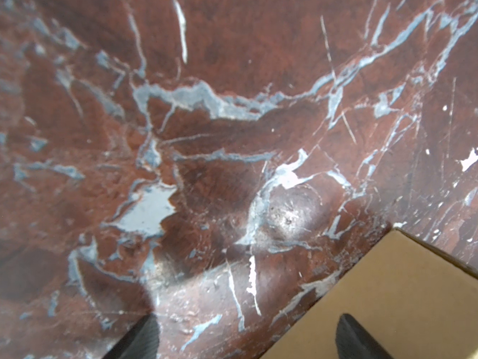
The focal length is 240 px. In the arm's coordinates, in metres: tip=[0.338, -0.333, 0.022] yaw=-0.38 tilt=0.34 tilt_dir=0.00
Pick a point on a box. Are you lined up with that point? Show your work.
Box: pixel (406, 293)
Spot straight below the gripper: (234, 304)
Error right in the image: about 0.067 m
Error up in the image: about 0.008 m
Image right, in the arm's axes = (cos(yaw), sin(yaw)) = (cos(-0.38), sin(-0.38)) = (0.929, -0.371)
Image up, in the arm's axes = (-sin(yaw), cos(yaw)) = (0.371, 0.929)
Move = error right * image right + error up * image up = 0.067 * (0.929, -0.371) + 0.008 * (0.371, 0.929) = (0.065, -0.017) m
New position = tip + move = (0.338, -0.333) + (0.065, -0.017) = (0.403, -0.350) m
Distance to move = sqrt(0.065^2 + (-0.017)^2) = 0.067 m
Lined up (within 0.02 m)? 0.067 >= 0.02, so no
